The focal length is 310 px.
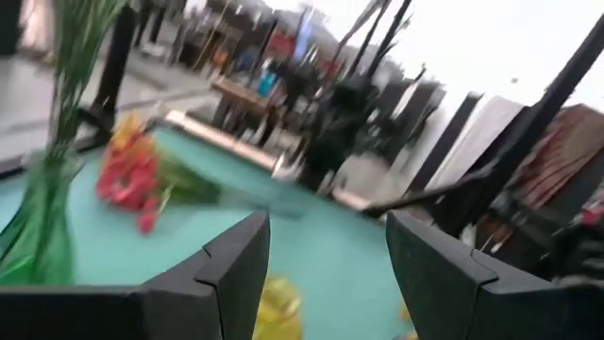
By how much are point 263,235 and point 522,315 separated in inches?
2.49

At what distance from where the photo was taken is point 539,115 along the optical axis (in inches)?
24.30

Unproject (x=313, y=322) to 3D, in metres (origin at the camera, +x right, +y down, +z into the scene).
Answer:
(0.012, 0.185, 0.375)

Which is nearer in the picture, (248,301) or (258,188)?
(248,301)

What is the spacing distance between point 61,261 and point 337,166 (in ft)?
1.70

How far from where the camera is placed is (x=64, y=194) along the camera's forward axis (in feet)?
0.82

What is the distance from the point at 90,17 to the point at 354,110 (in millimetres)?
386

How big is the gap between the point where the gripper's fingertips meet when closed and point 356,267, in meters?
0.46

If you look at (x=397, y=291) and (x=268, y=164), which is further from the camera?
(x=268, y=164)

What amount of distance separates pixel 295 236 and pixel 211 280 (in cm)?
48.7

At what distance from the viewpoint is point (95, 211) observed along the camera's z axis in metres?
0.39

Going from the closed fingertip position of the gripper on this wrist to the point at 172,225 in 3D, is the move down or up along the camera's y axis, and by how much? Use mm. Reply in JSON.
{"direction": "down", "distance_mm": 56}

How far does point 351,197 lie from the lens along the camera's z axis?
0.80 meters

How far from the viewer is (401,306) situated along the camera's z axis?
488 millimetres

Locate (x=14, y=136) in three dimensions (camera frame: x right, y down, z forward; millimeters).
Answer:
(-1810, -223, 1892)

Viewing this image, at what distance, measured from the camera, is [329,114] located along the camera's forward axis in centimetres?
50.4

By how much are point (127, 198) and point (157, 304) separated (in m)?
0.44

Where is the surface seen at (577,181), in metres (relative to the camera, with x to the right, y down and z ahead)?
(1.866, 0.066, 2.062)

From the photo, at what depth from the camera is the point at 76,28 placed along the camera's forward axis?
0.23 m

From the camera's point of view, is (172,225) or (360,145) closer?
(172,225)

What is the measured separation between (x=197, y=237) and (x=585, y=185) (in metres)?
2.60

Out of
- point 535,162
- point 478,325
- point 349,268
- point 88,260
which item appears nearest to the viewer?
point 478,325

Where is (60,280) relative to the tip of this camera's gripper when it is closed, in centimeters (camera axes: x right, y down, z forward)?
(-22.7, 7.7, 16.0)

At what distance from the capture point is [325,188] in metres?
0.72

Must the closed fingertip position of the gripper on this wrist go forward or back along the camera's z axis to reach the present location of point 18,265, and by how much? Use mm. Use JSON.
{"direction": "forward", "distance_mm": 134}

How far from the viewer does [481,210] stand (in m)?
0.69

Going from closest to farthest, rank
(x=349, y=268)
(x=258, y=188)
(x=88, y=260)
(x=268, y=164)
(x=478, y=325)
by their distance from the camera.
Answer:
(x=478, y=325), (x=88, y=260), (x=349, y=268), (x=258, y=188), (x=268, y=164)
